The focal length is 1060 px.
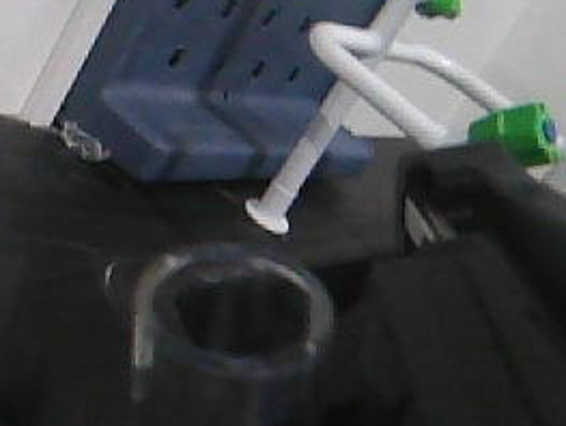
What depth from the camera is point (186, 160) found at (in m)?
0.857

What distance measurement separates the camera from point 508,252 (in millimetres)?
242

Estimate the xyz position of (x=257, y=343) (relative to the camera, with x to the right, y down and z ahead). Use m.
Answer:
(-0.003, 0.012, 0.100)

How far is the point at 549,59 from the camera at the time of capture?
1.453m

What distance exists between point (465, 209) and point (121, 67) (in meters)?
0.674

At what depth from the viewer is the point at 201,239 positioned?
84.3 cm

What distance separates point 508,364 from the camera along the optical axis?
0.322 ft

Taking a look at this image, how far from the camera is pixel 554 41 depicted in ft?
4.743

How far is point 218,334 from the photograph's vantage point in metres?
0.100

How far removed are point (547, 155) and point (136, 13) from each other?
1.115 ft

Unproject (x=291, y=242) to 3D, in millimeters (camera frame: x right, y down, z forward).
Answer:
(6, 26, 944)

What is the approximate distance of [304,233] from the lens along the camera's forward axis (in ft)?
3.183

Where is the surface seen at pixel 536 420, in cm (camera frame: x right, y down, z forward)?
(2.0, 1.6, 9.1)

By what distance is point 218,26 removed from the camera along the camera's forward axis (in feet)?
3.048
